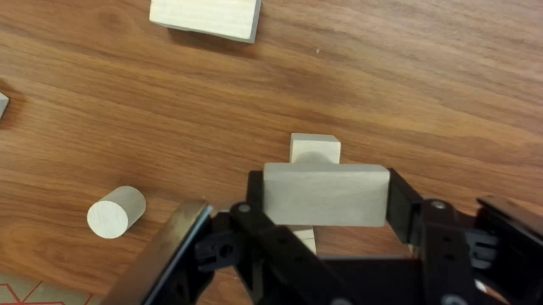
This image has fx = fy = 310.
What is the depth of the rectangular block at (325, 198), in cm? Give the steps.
Actual size ~ 3.4 cm
Endpoints: (325, 226), (326, 163)
Size in the image = sqrt((326 - 325)**2 + (226 - 163)**2) = 63 px
Depth = focal length * actual size / size in the image = 310 * 3.4 / 63 = 16.7 cm
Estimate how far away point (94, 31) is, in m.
0.223
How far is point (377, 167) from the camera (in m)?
0.167
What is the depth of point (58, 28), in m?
0.224
